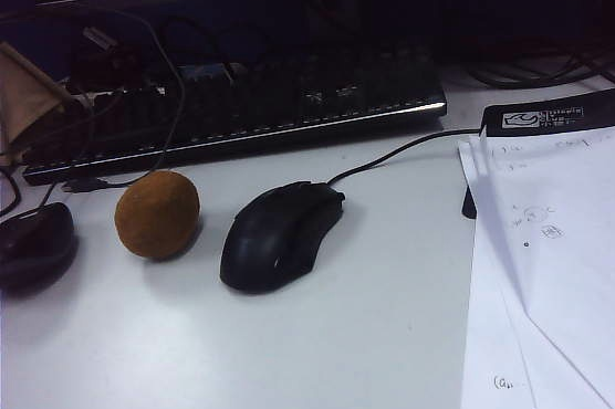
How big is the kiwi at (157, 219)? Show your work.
Physical span ≈ 6.8 cm
Edge pixels: (157, 170), (157, 261)
Apparent span = 261 - 170 = 91 px
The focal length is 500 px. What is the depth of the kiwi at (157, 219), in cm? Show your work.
Distance from the camera = focal length × physical span / apparent span = 500 × 6.8 / 91 = 37.4 cm
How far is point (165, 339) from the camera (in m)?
0.313
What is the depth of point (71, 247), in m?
0.401
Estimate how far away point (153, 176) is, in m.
0.378
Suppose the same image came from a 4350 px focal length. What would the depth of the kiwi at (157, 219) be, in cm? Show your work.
Distance from the camera = focal length × physical span / apparent span = 4350 × 6.8 / 91 = 325.1 cm
